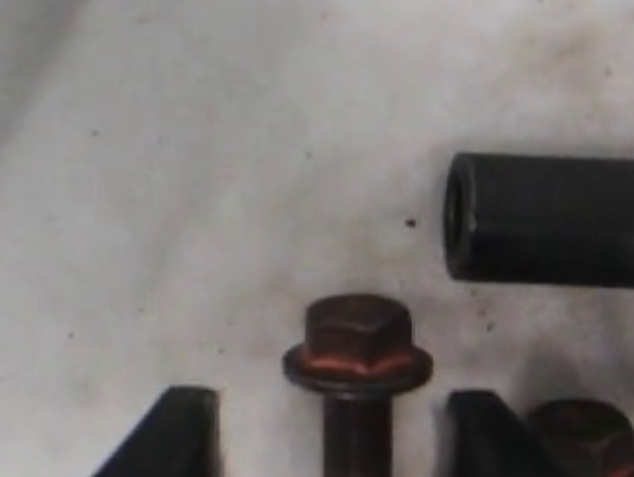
The depth of point (603, 89) is 13.9 cm.
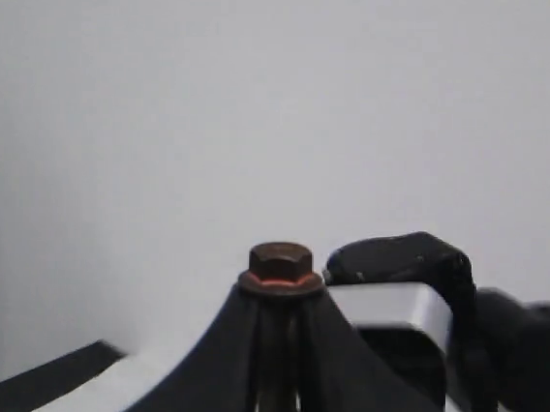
The depth of point (7, 334) is 90.8 cm.
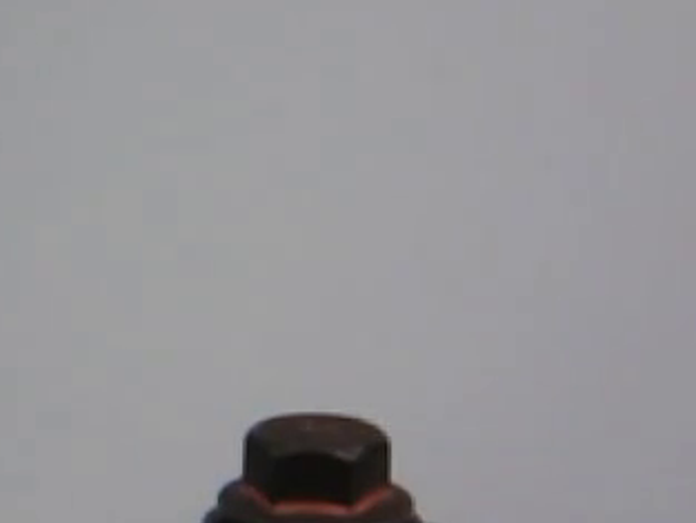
The depth of point (628, 415) is 53.6 cm.
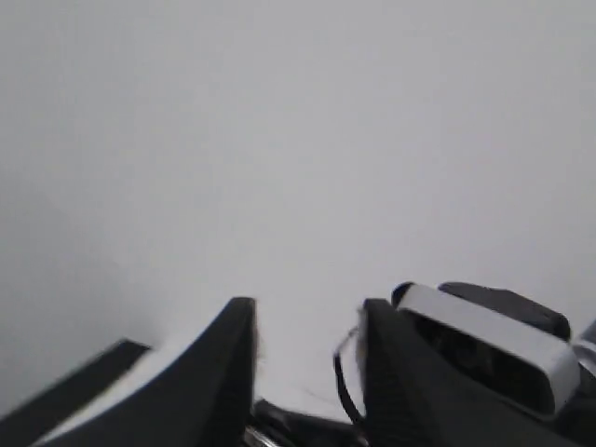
The depth of point (155, 171) is 70.9 cm.
